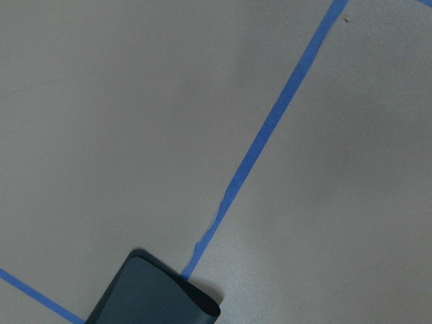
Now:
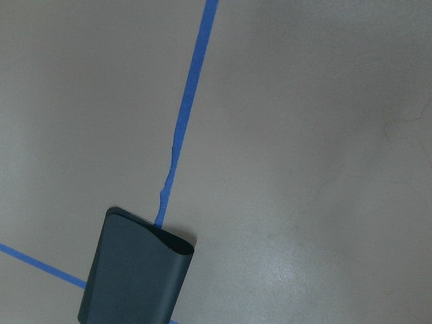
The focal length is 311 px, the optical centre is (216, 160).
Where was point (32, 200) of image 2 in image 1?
[44, 223]
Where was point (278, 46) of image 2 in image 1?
[353, 132]
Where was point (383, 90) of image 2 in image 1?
out of view
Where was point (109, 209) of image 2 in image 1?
[133, 250]
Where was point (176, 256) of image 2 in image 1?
[200, 314]
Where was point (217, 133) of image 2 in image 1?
[272, 199]
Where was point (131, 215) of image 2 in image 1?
[157, 261]
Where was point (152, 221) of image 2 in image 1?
[179, 272]
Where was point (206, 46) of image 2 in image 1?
[282, 114]
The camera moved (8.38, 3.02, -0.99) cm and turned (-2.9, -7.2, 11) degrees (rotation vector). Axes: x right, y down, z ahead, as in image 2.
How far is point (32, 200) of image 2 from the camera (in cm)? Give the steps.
In image 1: (44, 223)
Lens distortion: small
With the camera's turn undone = (44, 223) rotated by (2.9, 7.2, -11) degrees = (106, 230)
Parallax in x = 106 - 32 = 74 px
Pixels from centre = 106 - 216 = -110 px
Depth = (focal length * move right - pixels from centre * move ahead) / parallax = (311 * 8.38 - (-110) * (-0.99)) / 74 = (2606.18 - 108.9) / 74 = 2497.28 / 74 = 33.7 cm
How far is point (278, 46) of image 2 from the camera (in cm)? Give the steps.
In image 1: (353, 132)
Lens distortion: small
With the camera's turn undone = (353, 132) rotated by (2.9, 7.2, -11) degrees = (394, 82)
Parallax in x = 394 - 278 = 116 px
Pixels from centre = 394 - 216 = 178 px
Depth = (focal length * move right - pixels from centre * move ahead) / parallax = (311 * 8.38 - 178 * (-0.99)) / 116 = (2606.18 - (-176.22)) / 116 = 2782.4 / 116 = 24.0 cm
